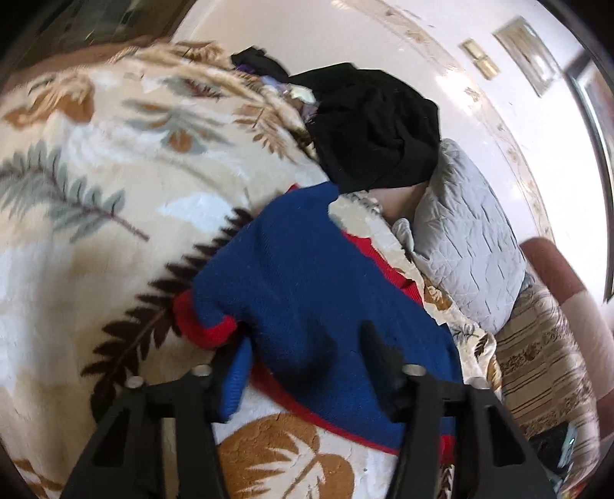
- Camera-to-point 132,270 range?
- 0.116 meters.
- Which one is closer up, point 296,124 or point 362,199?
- Point 296,124.
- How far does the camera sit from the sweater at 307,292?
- 0.164 meters.
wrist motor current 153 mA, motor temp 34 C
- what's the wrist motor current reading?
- 153 mA
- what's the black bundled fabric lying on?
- the leaf-print cover
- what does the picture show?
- A gripper's dark fingers reach toward a folded blue and red piece of fabric on a leaf-print cover, with a black cloth and cushions behind it.
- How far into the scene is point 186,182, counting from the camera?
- 0.182 meters.
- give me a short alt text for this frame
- A blue cloth item with red edges lies on a leaf-patterned cover in front of a gripper.
